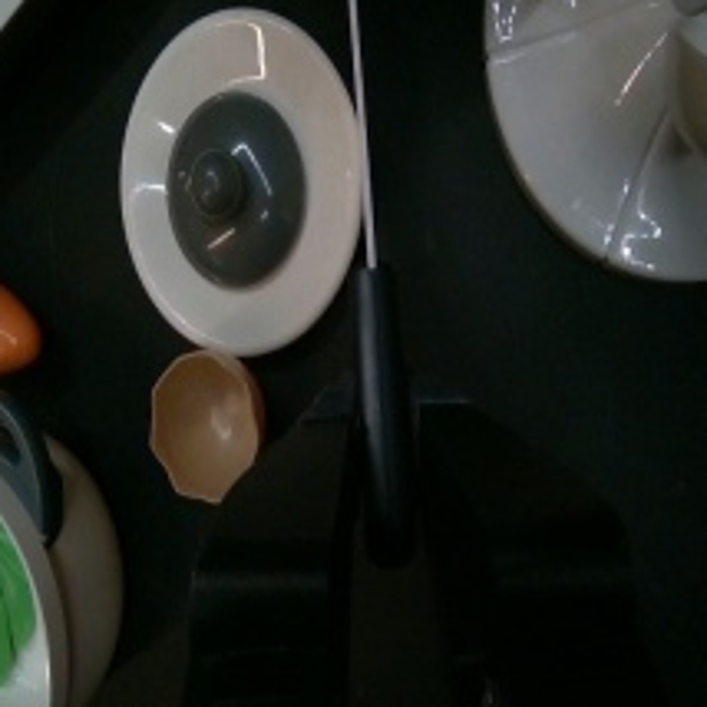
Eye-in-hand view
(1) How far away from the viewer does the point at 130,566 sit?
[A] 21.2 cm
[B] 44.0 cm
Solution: [A] 21.2 cm
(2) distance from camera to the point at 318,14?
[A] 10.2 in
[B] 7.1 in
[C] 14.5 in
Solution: [B] 7.1 in
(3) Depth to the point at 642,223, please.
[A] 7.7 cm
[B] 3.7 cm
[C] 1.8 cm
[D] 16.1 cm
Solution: [D] 16.1 cm
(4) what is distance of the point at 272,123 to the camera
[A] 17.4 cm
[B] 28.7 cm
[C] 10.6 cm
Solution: [A] 17.4 cm
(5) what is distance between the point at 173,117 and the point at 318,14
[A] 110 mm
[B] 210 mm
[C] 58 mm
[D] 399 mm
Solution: [C] 58 mm
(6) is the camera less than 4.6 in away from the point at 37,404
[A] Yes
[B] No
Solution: [B] No
